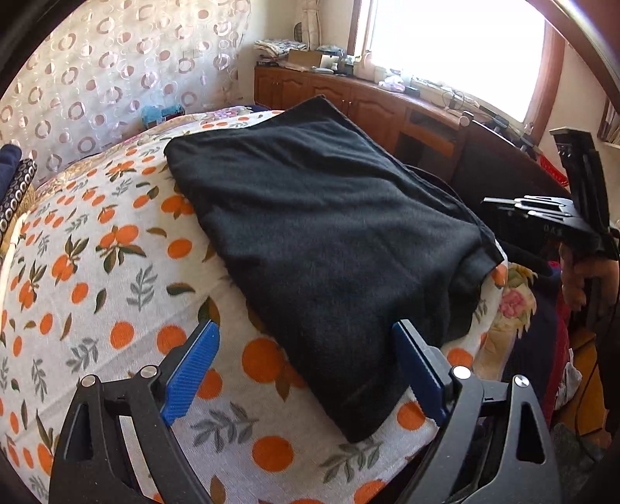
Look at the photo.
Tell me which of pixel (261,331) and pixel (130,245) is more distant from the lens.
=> Pixel (130,245).
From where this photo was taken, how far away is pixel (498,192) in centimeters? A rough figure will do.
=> Roughly 51 cm.
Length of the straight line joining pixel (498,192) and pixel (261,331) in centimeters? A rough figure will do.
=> Roughly 75 cm.
